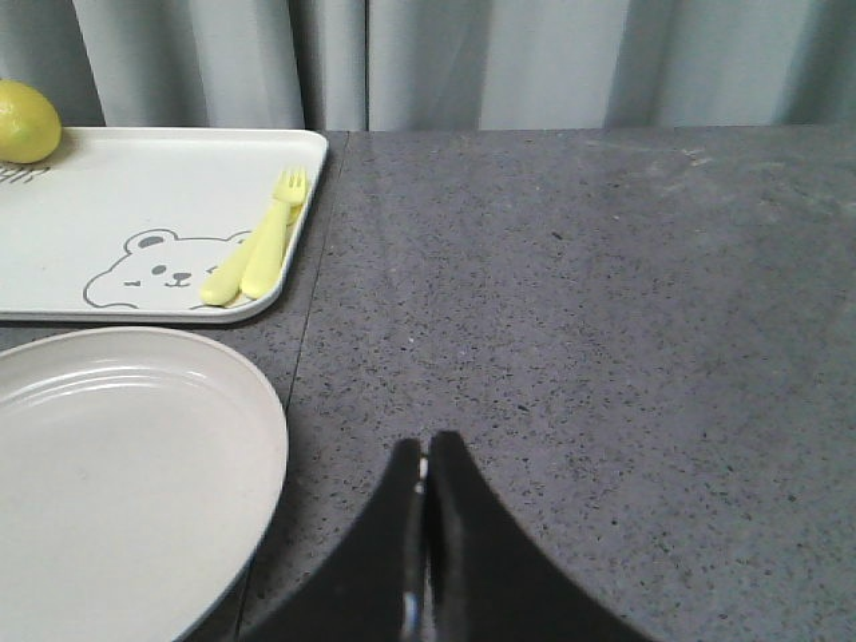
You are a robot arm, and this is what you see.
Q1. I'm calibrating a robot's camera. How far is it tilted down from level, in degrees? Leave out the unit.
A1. 39

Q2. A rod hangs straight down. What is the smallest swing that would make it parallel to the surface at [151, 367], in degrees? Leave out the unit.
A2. 48

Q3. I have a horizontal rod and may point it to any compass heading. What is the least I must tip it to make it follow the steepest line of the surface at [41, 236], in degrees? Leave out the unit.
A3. 0

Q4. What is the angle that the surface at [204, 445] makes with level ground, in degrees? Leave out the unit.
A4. 9

